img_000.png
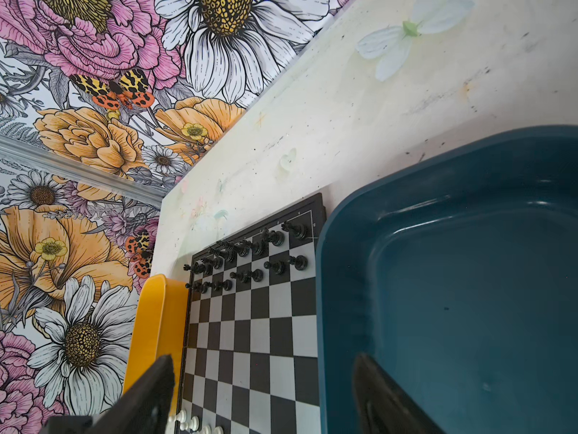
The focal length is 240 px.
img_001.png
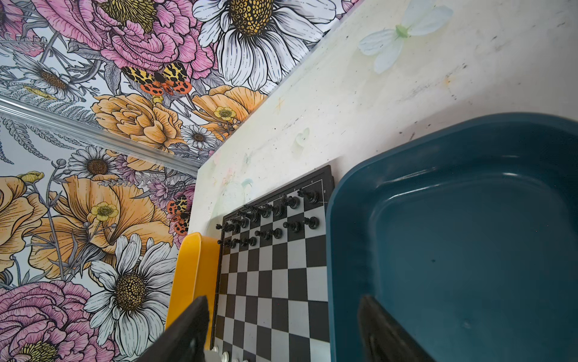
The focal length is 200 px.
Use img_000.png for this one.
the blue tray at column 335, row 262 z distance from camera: 202 mm
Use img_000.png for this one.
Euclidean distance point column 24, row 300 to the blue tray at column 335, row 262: 785 mm
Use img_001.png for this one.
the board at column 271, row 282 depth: 311 mm
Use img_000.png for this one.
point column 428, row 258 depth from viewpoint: 206 mm
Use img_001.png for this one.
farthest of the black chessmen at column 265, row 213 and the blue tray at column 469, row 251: the black chessmen
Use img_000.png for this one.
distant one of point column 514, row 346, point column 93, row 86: point column 93, row 86
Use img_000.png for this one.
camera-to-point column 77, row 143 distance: 605 mm
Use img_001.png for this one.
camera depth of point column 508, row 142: 134 mm
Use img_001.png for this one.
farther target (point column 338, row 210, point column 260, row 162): point column 260, row 162
